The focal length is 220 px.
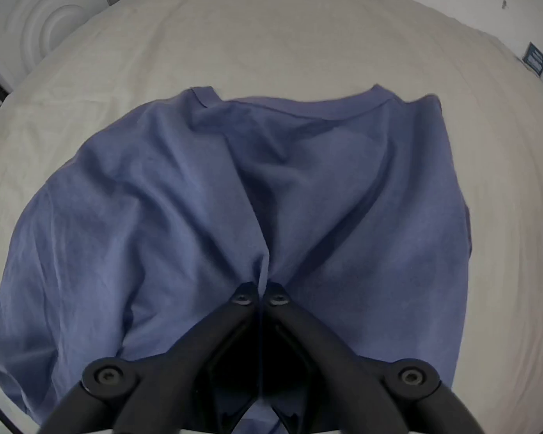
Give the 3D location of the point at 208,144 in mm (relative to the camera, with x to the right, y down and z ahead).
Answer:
(-40, -46, 131)

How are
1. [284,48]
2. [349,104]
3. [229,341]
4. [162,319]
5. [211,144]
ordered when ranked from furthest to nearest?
1. [284,48]
2. [349,104]
3. [211,144]
4. [162,319]
5. [229,341]

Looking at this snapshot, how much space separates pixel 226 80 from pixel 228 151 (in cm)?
9.0

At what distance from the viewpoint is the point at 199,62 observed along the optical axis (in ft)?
0.600

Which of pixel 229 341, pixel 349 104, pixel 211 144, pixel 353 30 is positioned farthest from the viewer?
pixel 353 30

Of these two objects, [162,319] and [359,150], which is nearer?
[162,319]

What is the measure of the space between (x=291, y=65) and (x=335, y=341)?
219 mm

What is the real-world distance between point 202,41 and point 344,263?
27.9 centimetres

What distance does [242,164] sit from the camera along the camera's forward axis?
13.5 centimetres

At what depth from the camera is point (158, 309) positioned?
0.112 meters

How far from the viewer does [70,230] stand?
0.119m

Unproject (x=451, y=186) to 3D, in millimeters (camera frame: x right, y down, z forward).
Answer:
(130, -17, 125)

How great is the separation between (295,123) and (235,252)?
0.327 ft

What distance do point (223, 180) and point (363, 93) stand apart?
14.3 cm

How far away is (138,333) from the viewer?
0.105m

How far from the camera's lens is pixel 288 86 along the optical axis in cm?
16.7

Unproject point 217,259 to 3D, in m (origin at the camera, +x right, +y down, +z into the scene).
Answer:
(-0.029, 0.023, 0.116)

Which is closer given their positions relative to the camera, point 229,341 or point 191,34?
point 229,341

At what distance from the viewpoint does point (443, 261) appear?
116 millimetres

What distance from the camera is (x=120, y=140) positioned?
134mm

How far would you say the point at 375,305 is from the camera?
10.9 centimetres

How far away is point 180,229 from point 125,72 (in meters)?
0.225

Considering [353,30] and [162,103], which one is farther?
[353,30]
